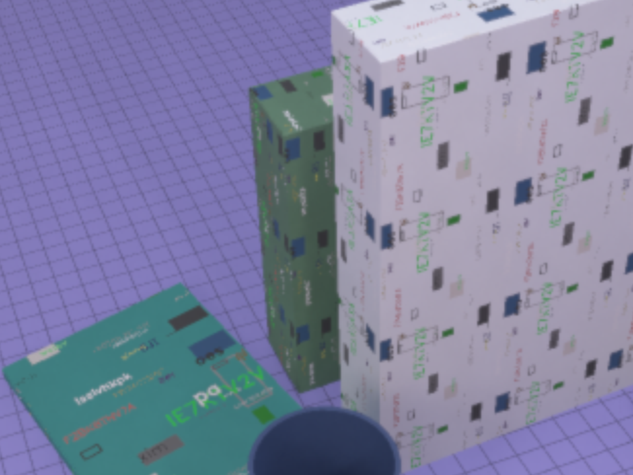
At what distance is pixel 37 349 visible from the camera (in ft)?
2.790

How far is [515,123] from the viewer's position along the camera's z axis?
0.619 metres

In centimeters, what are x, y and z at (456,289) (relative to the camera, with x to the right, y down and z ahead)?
(7.7, 2.8, 67.6)

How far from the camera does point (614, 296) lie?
743 mm

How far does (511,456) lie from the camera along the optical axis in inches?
30.19

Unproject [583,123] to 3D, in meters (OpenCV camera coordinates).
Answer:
(0.138, -0.059, 0.641)

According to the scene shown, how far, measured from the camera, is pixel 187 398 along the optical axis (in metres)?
0.797

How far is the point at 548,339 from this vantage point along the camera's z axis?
74.0cm

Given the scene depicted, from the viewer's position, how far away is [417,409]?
725mm

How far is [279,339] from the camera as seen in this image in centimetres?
81.7

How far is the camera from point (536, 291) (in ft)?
2.320

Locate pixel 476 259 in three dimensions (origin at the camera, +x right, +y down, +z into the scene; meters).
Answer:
(0.086, 0.012, 0.668)
